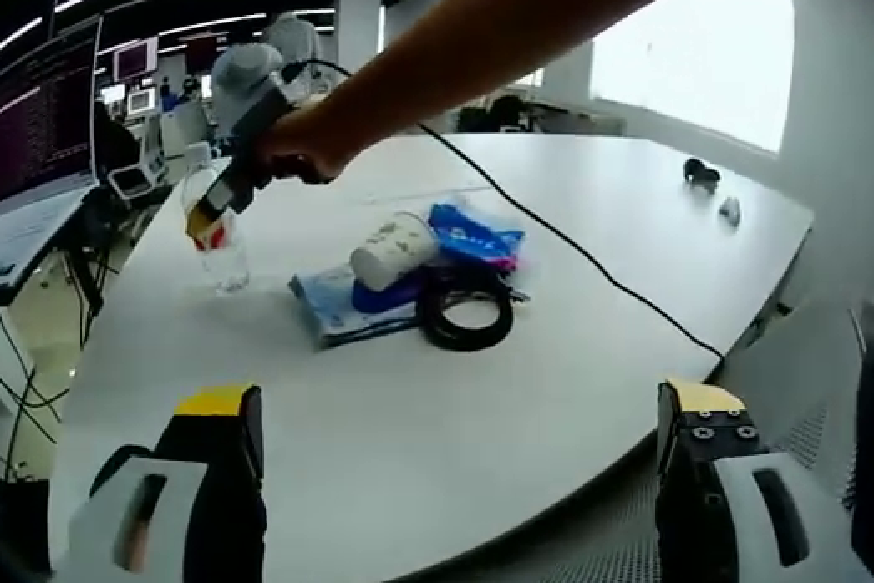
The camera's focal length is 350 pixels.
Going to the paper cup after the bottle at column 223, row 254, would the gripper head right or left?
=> right
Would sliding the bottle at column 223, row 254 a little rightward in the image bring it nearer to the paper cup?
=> yes
